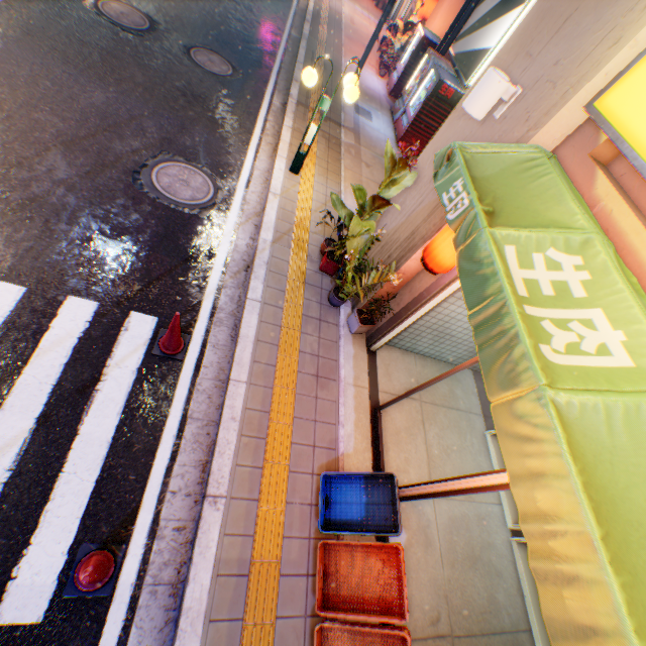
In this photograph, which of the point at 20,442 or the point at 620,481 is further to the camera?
the point at 20,442

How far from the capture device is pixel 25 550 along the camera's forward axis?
293 cm

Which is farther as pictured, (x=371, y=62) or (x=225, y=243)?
(x=371, y=62)

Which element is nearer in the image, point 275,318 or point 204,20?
point 275,318

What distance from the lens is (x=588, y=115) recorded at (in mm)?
2857

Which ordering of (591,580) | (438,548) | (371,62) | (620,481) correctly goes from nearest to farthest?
(591,580), (620,481), (438,548), (371,62)

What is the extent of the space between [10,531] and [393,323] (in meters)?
4.88

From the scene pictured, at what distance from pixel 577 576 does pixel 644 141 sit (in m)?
2.93

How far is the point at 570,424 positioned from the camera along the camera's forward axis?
1.70m

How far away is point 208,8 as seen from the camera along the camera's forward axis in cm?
993

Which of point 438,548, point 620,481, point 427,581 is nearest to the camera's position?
point 620,481

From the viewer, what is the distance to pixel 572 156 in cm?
307

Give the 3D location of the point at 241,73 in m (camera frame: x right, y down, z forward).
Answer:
(-2.24, -6.88, 8.89)

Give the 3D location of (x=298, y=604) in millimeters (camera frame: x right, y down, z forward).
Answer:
(-265, 3009, 3457)

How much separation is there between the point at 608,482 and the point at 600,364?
68 cm

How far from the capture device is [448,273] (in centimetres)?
422

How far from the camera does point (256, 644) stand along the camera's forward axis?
3150mm

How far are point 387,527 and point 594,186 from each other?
404 cm

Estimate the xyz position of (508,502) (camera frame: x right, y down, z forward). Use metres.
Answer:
(3.04, 2.94, 5.30)

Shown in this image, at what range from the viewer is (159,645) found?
3000 millimetres

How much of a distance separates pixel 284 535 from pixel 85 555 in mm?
1938

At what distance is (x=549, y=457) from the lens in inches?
63.6

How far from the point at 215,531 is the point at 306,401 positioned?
1872mm
